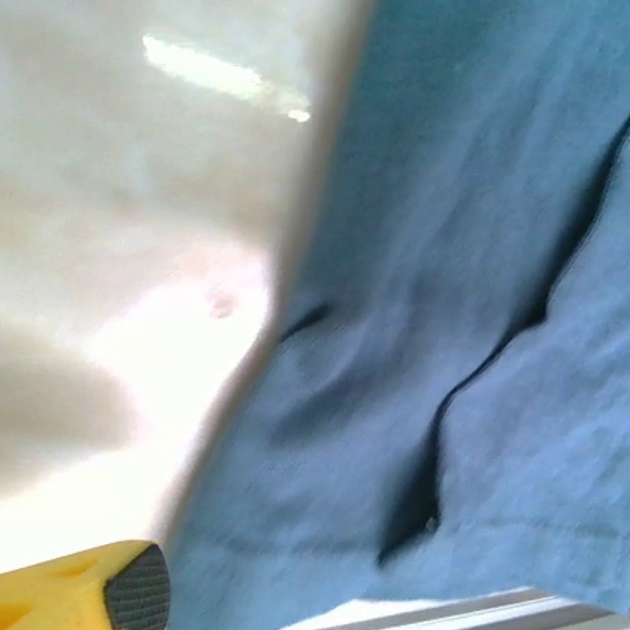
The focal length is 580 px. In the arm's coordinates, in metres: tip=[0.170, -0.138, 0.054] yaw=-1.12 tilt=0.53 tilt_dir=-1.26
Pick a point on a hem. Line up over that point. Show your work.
Hem: at (422, 518)
Where the gripper would land: (309, 441)
Error right in the picture ≈ 0.026 m
Error up in the picture ≈ -0.031 m
Picture right, in the arm's axes = (cos(yaw), sin(yaw)) = (cos(-1.12), sin(-1.12)) = (0.436, -0.900)
Picture up, in the arm's axes = (-sin(yaw), cos(yaw)) = (0.900, 0.436)
Move = error right × picture right + error up × picture up = 0.026 × (0.436, -0.900) + (-0.031) × (0.900, 0.436) = (-0.017, -0.037) m
Goal = tip + move = (0.170, -0.138) + (-0.017, -0.037) = (0.153, -0.175) m
Distance to move = √((-0.017)² + (-0.037)²) = 0.041 m
Already lined up (within 0.02 m)? 0.041 ≥ 0.02, so no
